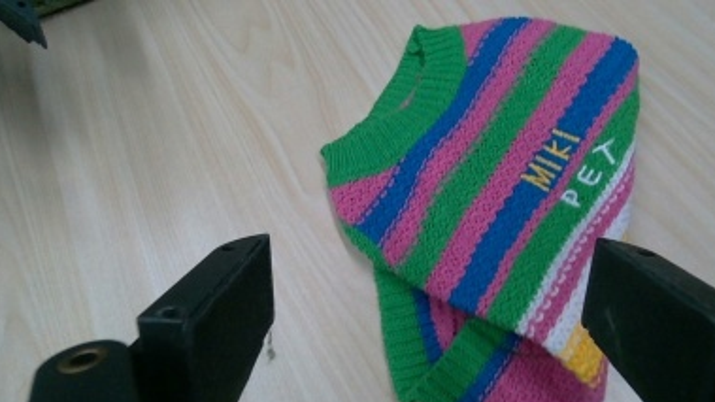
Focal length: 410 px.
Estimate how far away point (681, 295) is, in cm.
6.9
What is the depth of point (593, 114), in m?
0.195
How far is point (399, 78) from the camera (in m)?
0.235
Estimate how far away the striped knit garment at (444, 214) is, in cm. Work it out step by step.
Actual span: about 13.2 cm
Edge pixels: (334, 206), (624, 228)
Span in pixels = sqrt((624 - 334)^2 + (228 - 206)^2) = 291 px
Depth = focal length * actual span / span in pixels = 410 * 13.2 / 291 = 18.6 cm
